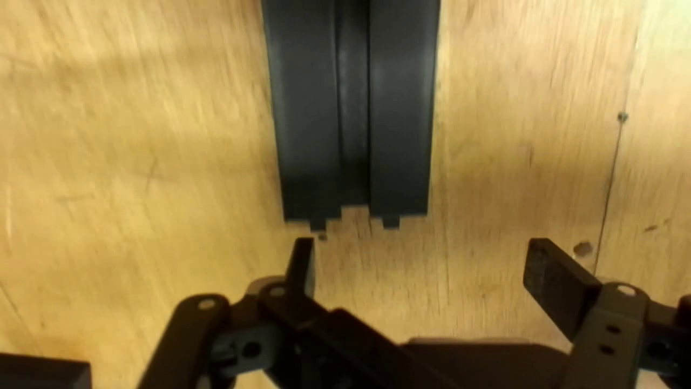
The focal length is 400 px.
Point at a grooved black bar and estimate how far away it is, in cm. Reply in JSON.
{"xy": [404, 20], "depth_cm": 14.9}
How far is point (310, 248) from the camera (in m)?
0.145
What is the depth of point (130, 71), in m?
0.161
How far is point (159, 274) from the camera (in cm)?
20.2
